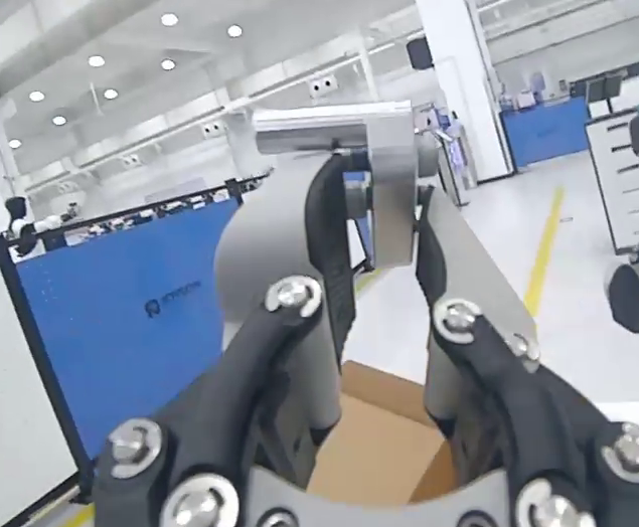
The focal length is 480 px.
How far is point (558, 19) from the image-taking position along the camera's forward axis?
615.7cm

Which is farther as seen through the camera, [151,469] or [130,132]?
[130,132]

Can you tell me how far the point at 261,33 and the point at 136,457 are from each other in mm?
7853

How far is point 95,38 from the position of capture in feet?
21.591

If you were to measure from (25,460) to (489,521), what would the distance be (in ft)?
7.157

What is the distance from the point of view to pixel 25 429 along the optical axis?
1.876 m

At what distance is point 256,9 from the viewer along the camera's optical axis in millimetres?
6837

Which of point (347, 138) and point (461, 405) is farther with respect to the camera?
point (347, 138)

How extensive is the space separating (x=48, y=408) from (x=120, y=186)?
707.6 centimetres

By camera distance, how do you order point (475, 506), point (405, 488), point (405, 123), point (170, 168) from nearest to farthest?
point (475, 506), point (405, 123), point (405, 488), point (170, 168)

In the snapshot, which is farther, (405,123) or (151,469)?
(405,123)

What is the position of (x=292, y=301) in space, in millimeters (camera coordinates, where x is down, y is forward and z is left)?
(7, 95, 5)

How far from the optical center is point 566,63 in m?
6.270

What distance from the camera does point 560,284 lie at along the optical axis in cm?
245.7

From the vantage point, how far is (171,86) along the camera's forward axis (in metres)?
7.843

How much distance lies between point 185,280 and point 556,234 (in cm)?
246.1

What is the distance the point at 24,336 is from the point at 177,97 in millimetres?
6732

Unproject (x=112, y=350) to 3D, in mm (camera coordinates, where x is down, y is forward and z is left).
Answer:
(439, 2579, 1055)

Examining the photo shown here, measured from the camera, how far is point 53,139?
28.205 ft

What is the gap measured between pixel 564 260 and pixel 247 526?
9.839ft

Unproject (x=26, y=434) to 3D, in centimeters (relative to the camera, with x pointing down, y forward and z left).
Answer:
(62.2, 187.0, 106.7)

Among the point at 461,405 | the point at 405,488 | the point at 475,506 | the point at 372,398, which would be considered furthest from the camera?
the point at 372,398

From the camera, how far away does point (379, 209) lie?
125 mm
